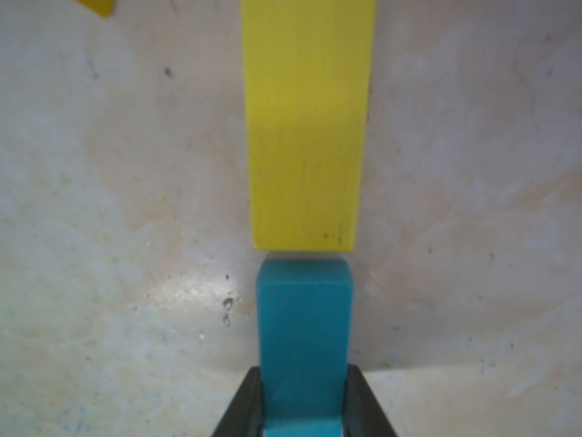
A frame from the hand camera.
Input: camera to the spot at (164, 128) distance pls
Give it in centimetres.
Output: The spot at (164, 128) sits about 7.2 centimetres away.
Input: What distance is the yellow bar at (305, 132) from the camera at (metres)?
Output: The yellow bar at (305, 132) sits about 0.061 metres away.
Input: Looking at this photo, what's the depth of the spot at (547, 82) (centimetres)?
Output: About 6.3 centimetres from the camera.
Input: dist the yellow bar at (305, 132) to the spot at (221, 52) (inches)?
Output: I'd say 1.2 inches.
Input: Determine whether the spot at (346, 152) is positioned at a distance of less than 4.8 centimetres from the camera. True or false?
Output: False.
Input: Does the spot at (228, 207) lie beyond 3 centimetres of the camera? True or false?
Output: True.
